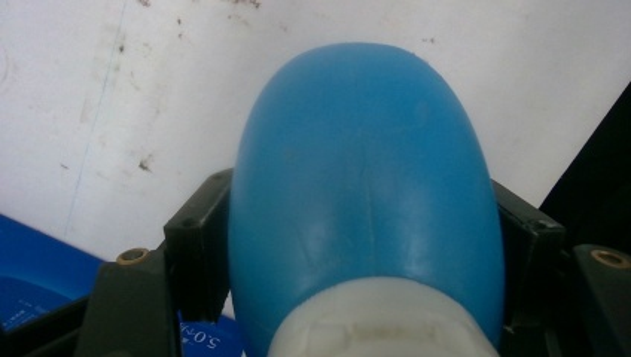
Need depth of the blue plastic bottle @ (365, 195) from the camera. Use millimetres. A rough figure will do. About 67 millimeters
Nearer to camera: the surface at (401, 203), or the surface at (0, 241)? The surface at (401, 203)
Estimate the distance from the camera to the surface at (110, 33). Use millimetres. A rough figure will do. About 201 millimeters
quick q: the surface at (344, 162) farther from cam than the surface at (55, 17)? No
